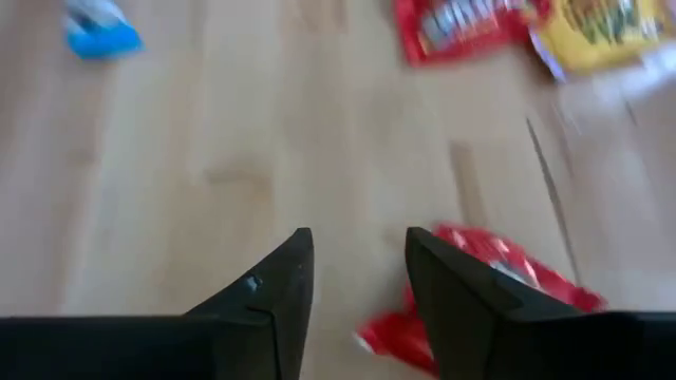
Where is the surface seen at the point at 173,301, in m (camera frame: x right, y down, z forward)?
(-0.067, 0.047, 0.142)

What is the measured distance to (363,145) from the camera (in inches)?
6.60

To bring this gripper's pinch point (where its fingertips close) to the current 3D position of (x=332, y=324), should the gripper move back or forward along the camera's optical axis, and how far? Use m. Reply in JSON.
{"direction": "forward", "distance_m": 0.030}

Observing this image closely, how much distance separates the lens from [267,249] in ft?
0.491

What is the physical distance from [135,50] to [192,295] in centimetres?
13.8

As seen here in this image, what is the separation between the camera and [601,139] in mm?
170

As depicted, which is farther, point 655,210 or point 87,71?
point 87,71

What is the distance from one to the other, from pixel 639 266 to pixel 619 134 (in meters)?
0.066

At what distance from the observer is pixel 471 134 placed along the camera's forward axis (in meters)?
0.170

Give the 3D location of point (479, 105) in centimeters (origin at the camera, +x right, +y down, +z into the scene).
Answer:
(7.4, -4.3, 17.6)

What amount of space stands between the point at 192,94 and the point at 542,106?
7.14 inches

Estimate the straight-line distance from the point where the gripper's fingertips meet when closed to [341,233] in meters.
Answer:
0.044

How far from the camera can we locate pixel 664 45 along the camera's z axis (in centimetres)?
19.0

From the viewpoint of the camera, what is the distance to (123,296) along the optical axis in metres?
0.142

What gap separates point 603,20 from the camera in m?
0.182

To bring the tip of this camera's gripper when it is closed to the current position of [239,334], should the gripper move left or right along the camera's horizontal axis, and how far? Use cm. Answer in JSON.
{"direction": "left", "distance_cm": 2.2}

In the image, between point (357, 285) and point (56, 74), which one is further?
point (56, 74)

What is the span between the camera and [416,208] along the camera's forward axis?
6.17 inches

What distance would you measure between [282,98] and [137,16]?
0.337ft

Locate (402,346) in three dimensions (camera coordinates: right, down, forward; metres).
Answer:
(0.026, 0.060, 0.130)

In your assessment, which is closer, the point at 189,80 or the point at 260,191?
the point at 260,191

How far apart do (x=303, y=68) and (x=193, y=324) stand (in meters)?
0.169

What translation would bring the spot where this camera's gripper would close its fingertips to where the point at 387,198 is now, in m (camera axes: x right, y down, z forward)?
(0.013, -0.014, 0.049)

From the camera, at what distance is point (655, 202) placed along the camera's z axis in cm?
15.9

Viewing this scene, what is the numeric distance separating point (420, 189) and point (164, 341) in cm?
13.9
